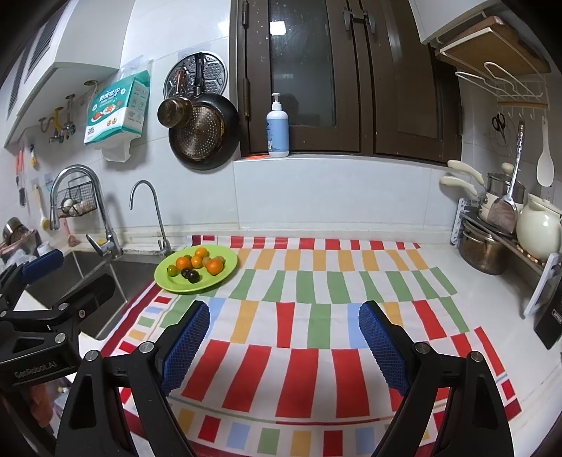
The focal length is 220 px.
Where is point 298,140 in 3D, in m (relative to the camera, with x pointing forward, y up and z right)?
(0.590, 0.298, 0.042)

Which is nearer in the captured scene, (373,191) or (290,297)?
(290,297)

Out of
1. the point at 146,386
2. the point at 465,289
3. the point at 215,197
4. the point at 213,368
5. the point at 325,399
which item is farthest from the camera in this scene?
the point at 215,197

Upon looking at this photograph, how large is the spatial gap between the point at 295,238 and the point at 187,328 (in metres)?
0.553

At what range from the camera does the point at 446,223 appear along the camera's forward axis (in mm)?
580

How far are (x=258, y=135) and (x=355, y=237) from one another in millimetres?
419

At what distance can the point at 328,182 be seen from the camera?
0.571m

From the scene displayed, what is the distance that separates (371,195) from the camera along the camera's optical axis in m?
0.574

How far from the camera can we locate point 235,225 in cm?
65.1

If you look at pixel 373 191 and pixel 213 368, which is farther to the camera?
pixel 373 191

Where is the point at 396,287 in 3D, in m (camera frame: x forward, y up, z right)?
(0.424, -0.101, 0.247)

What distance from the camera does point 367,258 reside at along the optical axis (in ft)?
1.776

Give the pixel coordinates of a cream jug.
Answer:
(537, 234)

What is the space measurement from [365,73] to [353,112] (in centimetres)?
14.4

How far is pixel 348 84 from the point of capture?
49.5 centimetres

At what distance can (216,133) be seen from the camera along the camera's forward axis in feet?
1.608

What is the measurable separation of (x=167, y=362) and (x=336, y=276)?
0.448 m

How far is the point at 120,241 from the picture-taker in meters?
0.700
